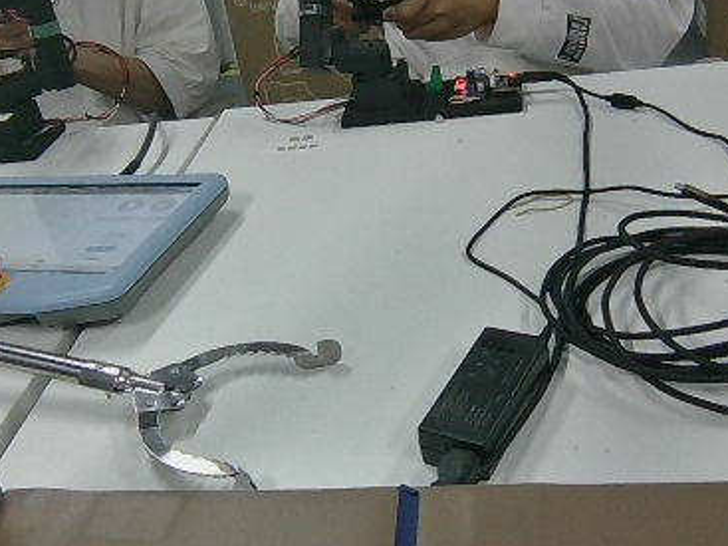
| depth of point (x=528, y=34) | 115.7 cm |
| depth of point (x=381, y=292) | 72.6 cm |
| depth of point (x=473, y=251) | 75.5 cm |
